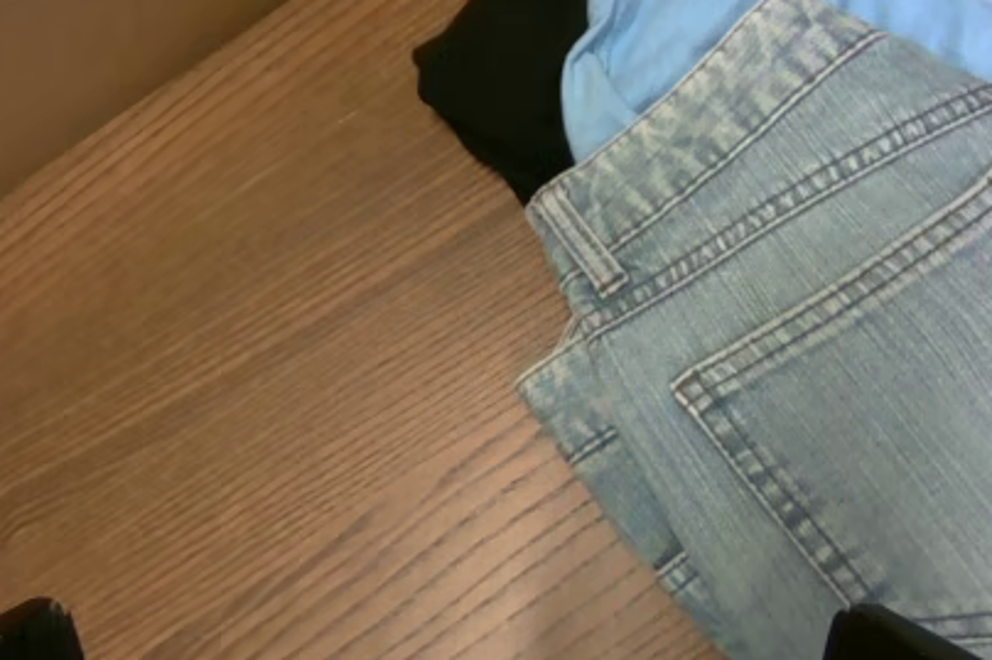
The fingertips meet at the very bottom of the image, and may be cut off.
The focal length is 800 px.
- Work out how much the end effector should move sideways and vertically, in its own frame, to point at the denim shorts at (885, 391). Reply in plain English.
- The alignment correction needed for the denim shorts at (885, 391) in the gripper's own frame is 13.9 cm right and 4.6 cm down.
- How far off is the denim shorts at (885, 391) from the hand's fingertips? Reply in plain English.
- The Euclidean distance from the gripper fingertips to the denim shorts is 21.5 cm.
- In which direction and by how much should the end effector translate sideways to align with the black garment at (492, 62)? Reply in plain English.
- Taken left-right from the claw, the black garment at (492, 62) is located 1.6 cm right.
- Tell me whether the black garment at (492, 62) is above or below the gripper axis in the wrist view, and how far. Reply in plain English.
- Aligning the fingers with the black garment at (492, 62), as seen in the wrist camera, takes a vertical move of 4.3 cm up.
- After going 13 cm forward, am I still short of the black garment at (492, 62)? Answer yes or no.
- Yes.
